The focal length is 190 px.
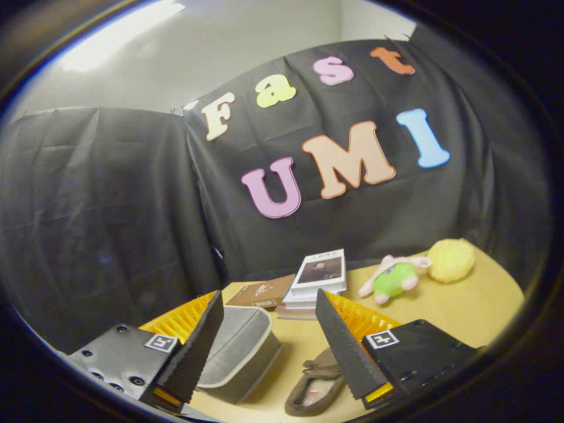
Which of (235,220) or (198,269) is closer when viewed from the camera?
(198,269)

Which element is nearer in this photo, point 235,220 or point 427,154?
point 427,154

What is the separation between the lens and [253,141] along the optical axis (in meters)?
1.032

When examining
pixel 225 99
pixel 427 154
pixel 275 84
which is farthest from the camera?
pixel 225 99

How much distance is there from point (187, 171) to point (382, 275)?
3.972 feet

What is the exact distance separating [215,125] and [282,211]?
0.813 metres

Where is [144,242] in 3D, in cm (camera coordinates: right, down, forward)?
(-66.6, 16.9, 75.1)

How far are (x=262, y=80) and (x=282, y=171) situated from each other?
2.395 feet

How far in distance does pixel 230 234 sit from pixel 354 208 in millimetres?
729

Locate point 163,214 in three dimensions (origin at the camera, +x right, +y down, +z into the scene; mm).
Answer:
(-640, 10, 907)

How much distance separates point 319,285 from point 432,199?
67.2 centimetres

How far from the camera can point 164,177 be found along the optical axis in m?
0.983

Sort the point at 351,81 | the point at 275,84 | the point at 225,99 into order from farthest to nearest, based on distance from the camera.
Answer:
the point at 225,99 > the point at 275,84 > the point at 351,81

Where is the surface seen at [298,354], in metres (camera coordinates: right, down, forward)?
(0.047, 0.406, 0.350)

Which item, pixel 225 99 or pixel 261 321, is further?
pixel 225 99

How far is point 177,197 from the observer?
1.023 metres

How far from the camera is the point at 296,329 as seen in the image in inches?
18.17

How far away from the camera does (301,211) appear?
980mm

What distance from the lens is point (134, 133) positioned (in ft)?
2.756

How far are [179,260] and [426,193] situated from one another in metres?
1.277

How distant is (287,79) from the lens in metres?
0.881

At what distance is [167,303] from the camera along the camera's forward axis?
0.716 metres

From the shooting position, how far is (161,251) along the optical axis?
2.682ft
